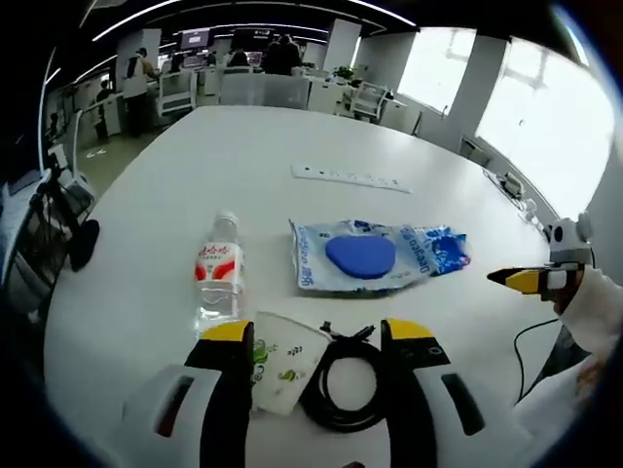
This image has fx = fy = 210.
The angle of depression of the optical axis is 46 deg.
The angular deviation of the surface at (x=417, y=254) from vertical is 57 deg.
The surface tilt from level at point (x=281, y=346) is 9 deg.
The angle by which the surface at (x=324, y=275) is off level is 9 deg.
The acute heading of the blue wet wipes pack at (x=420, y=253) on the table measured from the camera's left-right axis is 7 deg.
